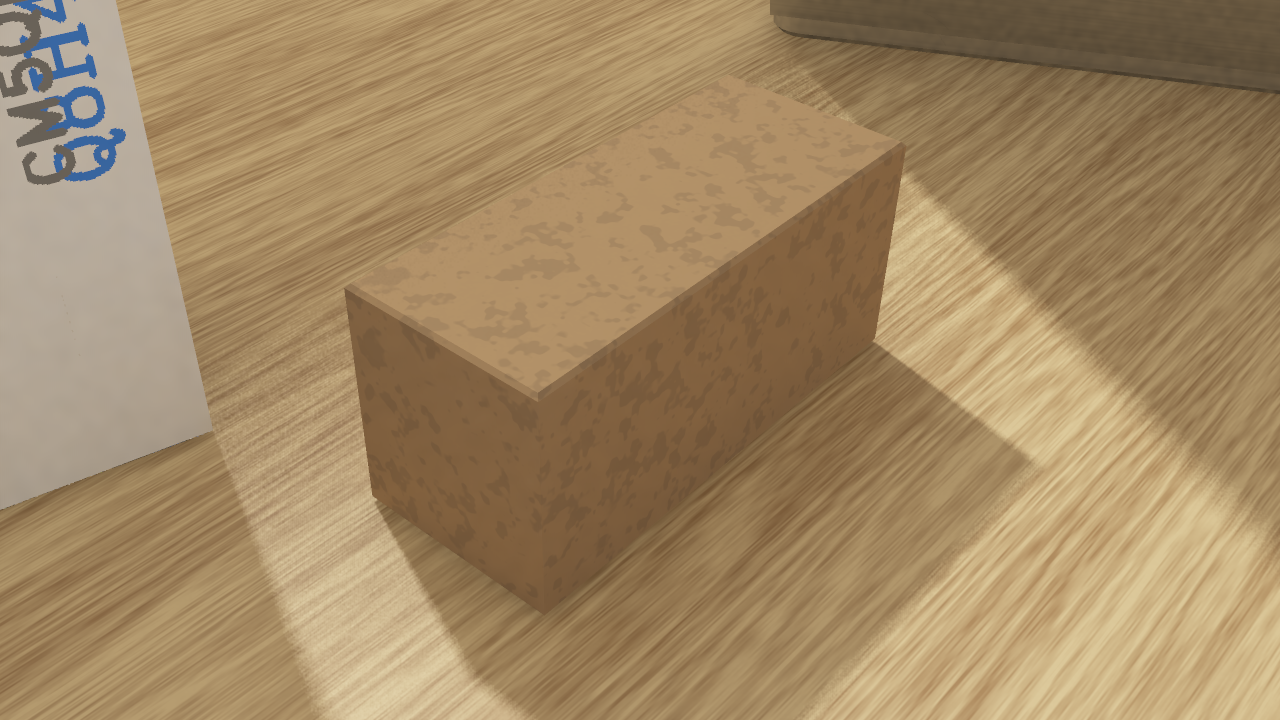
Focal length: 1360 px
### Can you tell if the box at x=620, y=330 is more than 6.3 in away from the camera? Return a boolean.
True

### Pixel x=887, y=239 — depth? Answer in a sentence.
From the lens, pixel x=887, y=239 is about 10.4 in away.

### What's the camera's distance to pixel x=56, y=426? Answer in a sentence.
Relative to the camera, pixel x=56, y=426 sits at a depth of 9.2 in.

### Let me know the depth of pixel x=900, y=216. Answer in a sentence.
The distance from the camera to pixel x=900, y=216 is 12.6 in.

